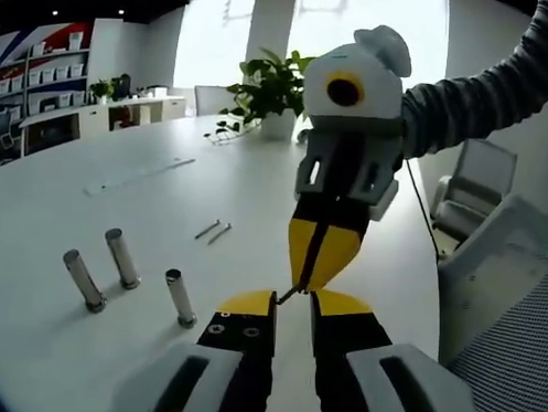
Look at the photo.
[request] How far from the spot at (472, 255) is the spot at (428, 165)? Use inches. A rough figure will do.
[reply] 89 in.
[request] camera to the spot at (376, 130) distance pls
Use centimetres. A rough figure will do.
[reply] 16 cm.
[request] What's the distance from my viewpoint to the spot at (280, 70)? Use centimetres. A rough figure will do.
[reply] 78 cm.
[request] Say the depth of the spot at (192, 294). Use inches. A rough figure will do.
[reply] 9 in.
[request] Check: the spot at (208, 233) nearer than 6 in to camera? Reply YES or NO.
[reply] NO.
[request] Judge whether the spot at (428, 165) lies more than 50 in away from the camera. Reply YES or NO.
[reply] YES.
